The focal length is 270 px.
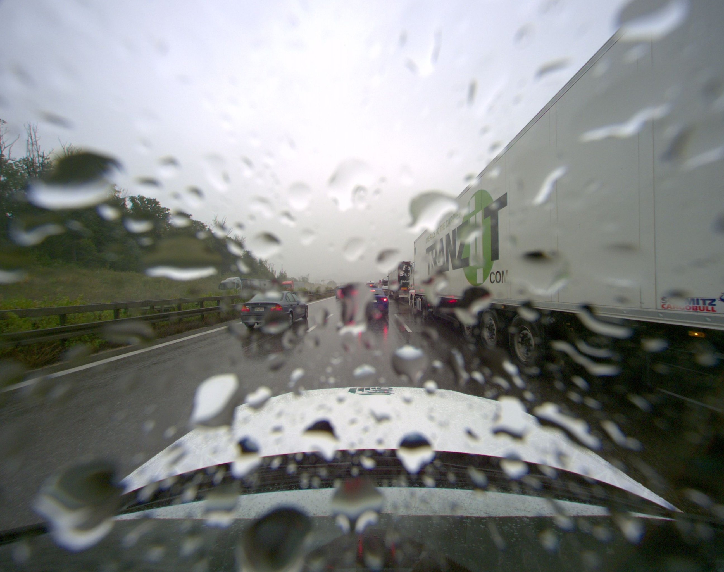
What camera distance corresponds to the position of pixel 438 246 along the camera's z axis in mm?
9751

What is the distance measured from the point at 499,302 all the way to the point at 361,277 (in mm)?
9300

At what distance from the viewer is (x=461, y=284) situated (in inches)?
290

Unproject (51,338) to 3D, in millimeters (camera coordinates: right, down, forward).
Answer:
(-7040, 1199, 6041)

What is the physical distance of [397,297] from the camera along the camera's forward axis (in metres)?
26.5

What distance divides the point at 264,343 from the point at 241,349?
827 millimetres

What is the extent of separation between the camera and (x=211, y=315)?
13.1 meters

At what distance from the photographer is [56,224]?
49956mm

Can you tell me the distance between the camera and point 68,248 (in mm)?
55838

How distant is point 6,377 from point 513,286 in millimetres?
9372

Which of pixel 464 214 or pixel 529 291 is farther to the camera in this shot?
pixel 464 214

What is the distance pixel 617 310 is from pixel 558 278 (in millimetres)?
900

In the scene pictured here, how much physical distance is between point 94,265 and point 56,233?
884 cm

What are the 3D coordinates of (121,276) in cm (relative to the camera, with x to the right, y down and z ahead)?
(-3801, -120, 4199)

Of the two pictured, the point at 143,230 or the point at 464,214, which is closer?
the point at 464,214

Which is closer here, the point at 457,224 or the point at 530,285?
the point at 530,285

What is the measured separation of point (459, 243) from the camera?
299 inches

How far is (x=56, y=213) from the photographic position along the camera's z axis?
4935cm

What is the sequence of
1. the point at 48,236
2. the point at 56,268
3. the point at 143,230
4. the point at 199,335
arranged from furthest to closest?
1. the point at 143,230
2. the point at 48,236
3. the point at 56,268
4. the point at 199,335

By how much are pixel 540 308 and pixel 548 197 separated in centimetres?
151

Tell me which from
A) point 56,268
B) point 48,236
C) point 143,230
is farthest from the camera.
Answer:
point 143,230

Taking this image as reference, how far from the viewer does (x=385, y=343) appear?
13.7 m

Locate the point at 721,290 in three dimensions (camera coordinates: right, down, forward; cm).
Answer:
(252, 4, 192)
